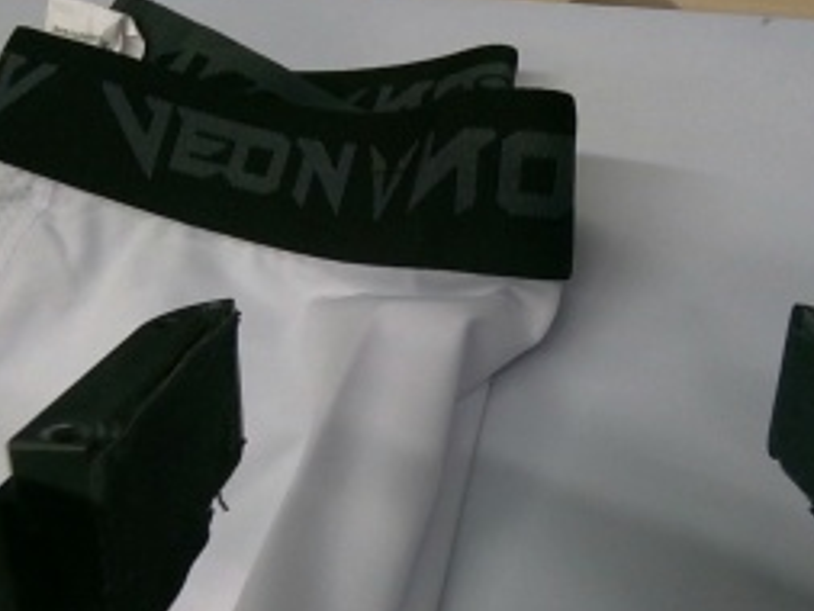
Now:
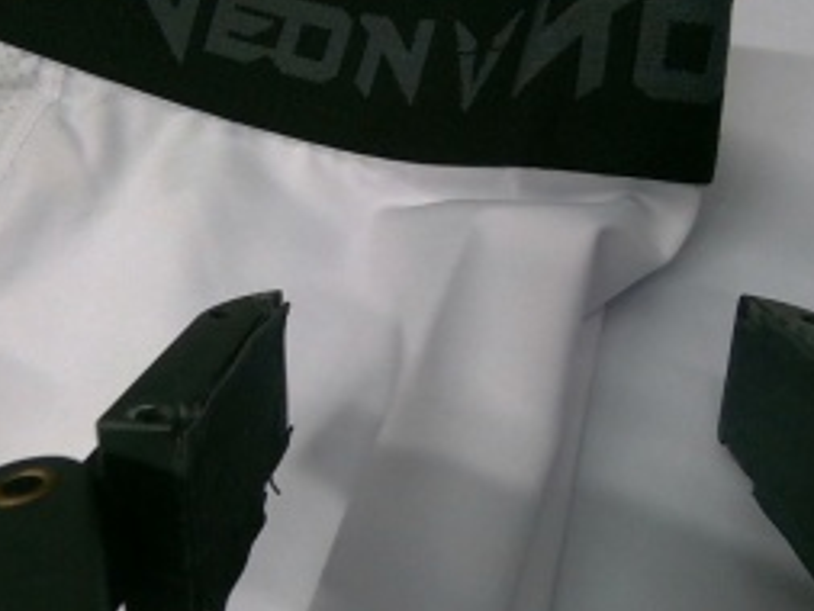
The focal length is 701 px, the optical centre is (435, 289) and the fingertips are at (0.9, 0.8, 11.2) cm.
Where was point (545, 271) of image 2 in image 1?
[432, 355]
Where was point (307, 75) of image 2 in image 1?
[253, 188]
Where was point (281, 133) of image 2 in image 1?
[233, 236]
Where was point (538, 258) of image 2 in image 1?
[427, 345]
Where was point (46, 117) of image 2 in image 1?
[36, 224]
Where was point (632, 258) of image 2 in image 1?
[504, 342]
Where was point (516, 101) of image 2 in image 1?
[411, 215]
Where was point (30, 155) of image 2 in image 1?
[22, 257]
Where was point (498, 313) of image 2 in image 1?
[389, 389]
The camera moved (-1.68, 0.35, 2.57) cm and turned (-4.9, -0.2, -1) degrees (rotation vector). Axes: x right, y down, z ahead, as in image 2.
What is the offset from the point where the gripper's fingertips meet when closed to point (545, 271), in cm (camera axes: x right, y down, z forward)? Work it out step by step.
In image 1: (432, 355)
Lens distortion: small
Without the rotation = (432, 355) rotated by (4.9, 0.2, 1) degrees = (434, 295)
Disparity in x = 434 - 545 = -111 px
Pixels from centre = 434 - 435 = -1 px
Depth = (focal length * move right - pixels from centre * move ahead) / disparity = (701 * (-1.68) - (-1) * 2.57) / (-111) = (-1177.68 - (-2.57)) / (-111) = -1175.11 / (-111) = 10.6 cm
Right of the camera = (x - centre x) * depth / focal length = (545 - 435) * 10.6 / 701 = 1.7 cm
Down from the camera = (y - centre y) * depth / focal length = (271 - 289) * 10.6 / 701 = -0.3 cm
Offset = (right, down, depth) - fingertips = (1.7, -0.3, 10.6) - (0.9, 0.8, 11.2) = (0.8, -1.1, -0.6) cm
Would closing now pinch that exact spot? maybe
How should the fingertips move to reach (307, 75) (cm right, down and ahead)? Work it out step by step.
In image 1: (253, 188)
Lens distortion: small
Without the rotation = (253, 188) rotated by (4.9, 0.2, 1) degrees = (255, 123)
Disparity in x = 255 - 307 = -52 px
Pixels from centre = 255 - 435 = -180 px
Depth = (focal length * move right - pixels from centre * move ahead) / disparity = (701 * (-1.68) - (-180) * 2.57) / (-52) = (-1177.68 - (-462.6)) / (-52) = -715.08 / (-52) = 13.8 cm
Right of the camera = (x - centre x) * depth / focal length = (307 - 435) * 13.8 / 701 = -2.5 cm
Down from the camera = (y - centre y) * depth / focal length = (75 - 289) * 13.8 / 701 = -4.2 cm
Offset = (right, down, depth) - fingertips = (-2.5, -4.2, 13.8) - (0.9, 0.8, 11.2) = (-3.4, -5.0, 2.6) cm
Would closing now pinch that exact spot? no
